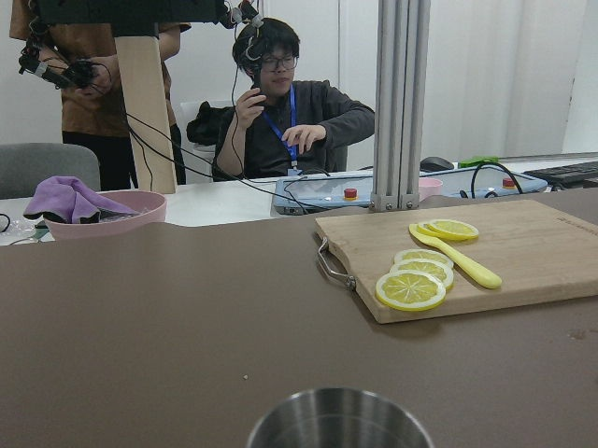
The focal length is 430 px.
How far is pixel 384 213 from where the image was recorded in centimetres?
59.2

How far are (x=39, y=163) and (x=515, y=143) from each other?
7.495 ft

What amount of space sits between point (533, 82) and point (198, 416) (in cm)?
251.0

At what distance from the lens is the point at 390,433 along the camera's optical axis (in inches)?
9.37

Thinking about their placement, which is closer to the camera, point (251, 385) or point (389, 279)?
point (251, 385)

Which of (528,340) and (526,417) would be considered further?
(528,340)

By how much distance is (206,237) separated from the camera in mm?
572

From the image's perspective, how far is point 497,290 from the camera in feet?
1.258

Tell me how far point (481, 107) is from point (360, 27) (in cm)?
85.2

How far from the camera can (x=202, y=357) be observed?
33.5 centimetres

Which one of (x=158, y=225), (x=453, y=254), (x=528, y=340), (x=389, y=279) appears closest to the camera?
(x=528, y=340)

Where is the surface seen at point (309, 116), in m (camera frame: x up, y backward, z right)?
(0.400, -1.576, 0.037)

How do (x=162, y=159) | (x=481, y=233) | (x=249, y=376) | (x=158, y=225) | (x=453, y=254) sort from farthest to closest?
1. (x=162, y=159)
2. (x=158, y=225)
3. (x=481, y=233)
4. (x=453, y=254)
5. (x=249, y=376)

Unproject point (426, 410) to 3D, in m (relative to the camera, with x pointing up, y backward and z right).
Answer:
(-0.117, -0.277, 0.081)

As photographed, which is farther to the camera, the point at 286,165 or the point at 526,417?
the point at 286,165

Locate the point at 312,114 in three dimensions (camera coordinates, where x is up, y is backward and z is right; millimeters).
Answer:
(407, -1577, 47)

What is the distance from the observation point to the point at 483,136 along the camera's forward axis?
2575mm

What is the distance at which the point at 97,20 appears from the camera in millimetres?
1016

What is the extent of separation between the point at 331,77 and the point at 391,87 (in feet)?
6.554

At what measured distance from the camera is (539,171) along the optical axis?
3.925 ft

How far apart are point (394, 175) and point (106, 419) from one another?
1.562 ft

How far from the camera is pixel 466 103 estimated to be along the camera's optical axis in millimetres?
2664

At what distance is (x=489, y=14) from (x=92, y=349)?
8.906ft
